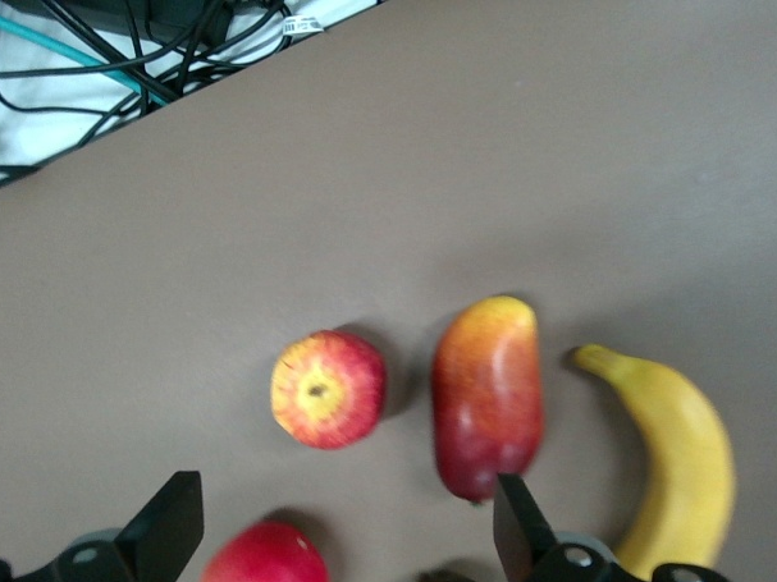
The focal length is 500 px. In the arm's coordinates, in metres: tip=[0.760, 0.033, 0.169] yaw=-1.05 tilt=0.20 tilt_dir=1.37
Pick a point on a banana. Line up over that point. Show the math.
Banana: pixel (686, 508)
Spot straight below the gripper: (403, 414)
Gap right in the picture ≈ 0.163 m
Gap up in the picture ≈ -0.046 m
Picture right, in the arm's axes = (cos(yaw), sin(yaw)) = (cos(-1.05), sin(-1.05)) = (0.498, -0.867)
Picture up, in the arm's axes = (-sin(yaw), cos(yaw)) = (0.867, 0.498)
Move = gap right · picture right + gap up · picture up = 0.163 · (0.498, -0.867) + (-0.046) · (0.867, 0.498) = (0.041, -0.164) m
Target = tip + move = (0.760, 0.033) + (0.041, -0.164) = (0.801, -0.131) m
Length of the move = √(0.041² + (-0.164)²) = 0.169 m
Lined up before the move (within 0.02 m)? 0.169 ≥ 0.02, so no
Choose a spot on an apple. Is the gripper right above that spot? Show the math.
Apple: pixel (328, 386)
Spot straight below the gripper: (403, 414)
Gap right in the picture ≈ -0.035 m
Gap up in the picture ≈ 0.026 m
Picture right, in the arm's axes = (cos(yaw), sin(yaw)) = (cos(-1.05), sin(-1.05)) = (0.498, -0.867)
Picture up, in the arm's axes = (-sin(yaw), cos(yaw)) = (0.867, 0.498)
Move = gap right · picture right + gap up · picture up = -0.035 · (0.498, -0.867) + 0.026 · (0.867, 0.498) = (0.005, 0.043) m
Target = tip + move = (0.760, 0.033) + (0.005, 0.043) = (0.765, 0.076) m
Length of the move = √(0.005² + 0.043²) = 0.043 m
Lined up (within 0.02 m)? 0.043 ≥ 0.02, so no
